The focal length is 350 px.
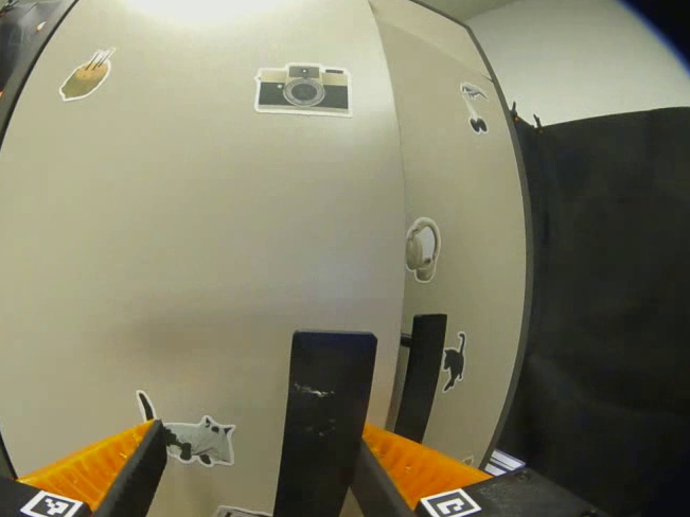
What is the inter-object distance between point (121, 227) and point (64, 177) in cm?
4.3

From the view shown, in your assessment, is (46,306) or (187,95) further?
(187,95)

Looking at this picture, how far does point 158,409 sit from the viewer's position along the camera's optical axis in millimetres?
110

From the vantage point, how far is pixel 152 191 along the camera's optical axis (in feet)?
0.38

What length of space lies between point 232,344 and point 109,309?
53mm

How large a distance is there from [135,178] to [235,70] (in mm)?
75

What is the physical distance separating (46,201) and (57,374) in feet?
0.29

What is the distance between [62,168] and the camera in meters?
0.11

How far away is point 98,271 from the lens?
0.356ft

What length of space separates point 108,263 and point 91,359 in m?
0.05

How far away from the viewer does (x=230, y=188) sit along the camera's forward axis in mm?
125

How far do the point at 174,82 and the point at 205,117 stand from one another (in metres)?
0.03

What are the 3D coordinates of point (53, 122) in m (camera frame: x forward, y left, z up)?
(0.105, 0.132, 0.081)

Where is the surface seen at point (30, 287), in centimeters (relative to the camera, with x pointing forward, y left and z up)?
(9.8, 13.3, -1.3)

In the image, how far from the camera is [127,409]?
0.11 metres

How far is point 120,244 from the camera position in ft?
0.37

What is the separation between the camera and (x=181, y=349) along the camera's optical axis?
0.12 m

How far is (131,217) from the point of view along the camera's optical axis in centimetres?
11.4

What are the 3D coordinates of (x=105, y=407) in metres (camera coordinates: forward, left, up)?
(0.104, 0.097, -0.073)
